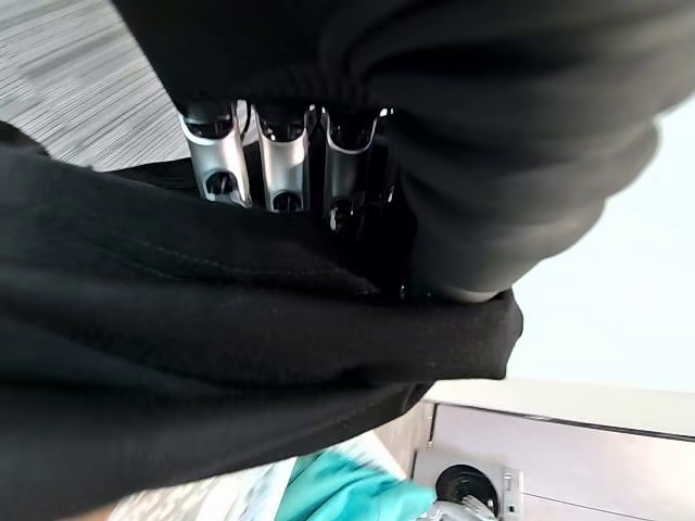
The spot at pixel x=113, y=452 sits 7 cm from the camera.
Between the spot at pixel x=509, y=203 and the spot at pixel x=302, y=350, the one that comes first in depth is the spot at pixel x=509, y=203.
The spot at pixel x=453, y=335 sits 8 cm from the camera.
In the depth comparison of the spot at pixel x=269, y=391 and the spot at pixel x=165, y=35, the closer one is the spot at pixel x=165, y=35.
